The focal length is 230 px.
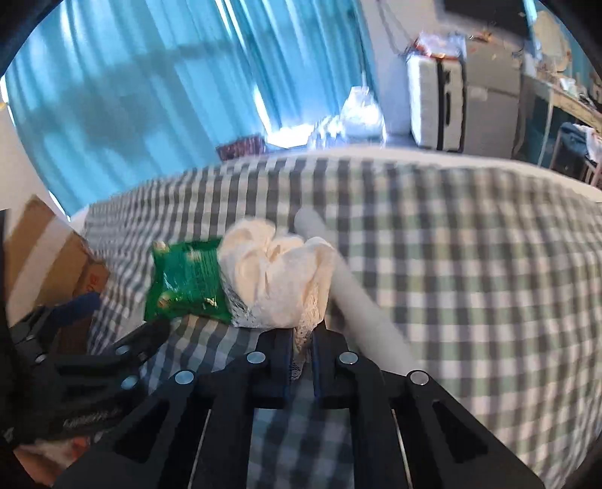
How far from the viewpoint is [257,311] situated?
0.097 meters

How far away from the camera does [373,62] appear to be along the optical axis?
1125 millimetres

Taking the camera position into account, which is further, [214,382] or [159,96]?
[159,96]

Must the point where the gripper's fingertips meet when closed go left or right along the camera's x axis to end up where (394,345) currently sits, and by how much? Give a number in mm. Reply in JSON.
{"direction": "right", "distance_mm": 41}

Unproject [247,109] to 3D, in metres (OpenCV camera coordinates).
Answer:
(-0.400, -1.079, 1.489)

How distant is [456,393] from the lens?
0.072 metres

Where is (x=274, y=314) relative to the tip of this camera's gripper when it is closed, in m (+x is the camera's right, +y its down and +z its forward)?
(-0.012, -0.010, -0.033)

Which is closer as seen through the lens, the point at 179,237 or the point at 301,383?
the point at 301,383

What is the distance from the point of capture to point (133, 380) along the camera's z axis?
2.52 inches

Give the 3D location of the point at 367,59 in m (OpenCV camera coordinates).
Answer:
(0.458, -1.311, 1.128)

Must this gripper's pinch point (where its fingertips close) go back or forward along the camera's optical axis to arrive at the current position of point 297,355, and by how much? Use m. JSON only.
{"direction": "back", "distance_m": 0.031}

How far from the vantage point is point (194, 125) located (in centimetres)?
97.7

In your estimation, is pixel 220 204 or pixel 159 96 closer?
pixel 220 204

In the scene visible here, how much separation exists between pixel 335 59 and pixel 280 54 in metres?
0.424

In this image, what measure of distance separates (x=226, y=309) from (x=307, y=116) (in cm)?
193.8

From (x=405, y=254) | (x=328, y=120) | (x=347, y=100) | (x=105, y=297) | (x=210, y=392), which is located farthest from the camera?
(x=328, y=120)

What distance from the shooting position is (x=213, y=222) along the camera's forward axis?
17.2 cm

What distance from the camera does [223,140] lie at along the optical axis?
1.392 m

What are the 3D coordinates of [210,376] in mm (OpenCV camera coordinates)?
(-31, 43, 68)

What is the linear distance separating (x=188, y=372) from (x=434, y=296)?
4.61 inches

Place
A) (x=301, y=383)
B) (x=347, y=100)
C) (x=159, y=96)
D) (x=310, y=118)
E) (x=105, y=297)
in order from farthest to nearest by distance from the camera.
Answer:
(x=310, y=118) → (x=347, y=100) → (x=159, y=96) → (x=105, y=297) → (x=301, y=383)

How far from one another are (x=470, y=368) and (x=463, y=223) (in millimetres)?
82

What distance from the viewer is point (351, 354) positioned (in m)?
0.079

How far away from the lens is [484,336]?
0.083 meters

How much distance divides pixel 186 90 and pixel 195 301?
1.262 metres

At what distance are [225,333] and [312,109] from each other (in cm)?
191.9

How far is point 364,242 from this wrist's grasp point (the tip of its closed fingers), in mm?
56
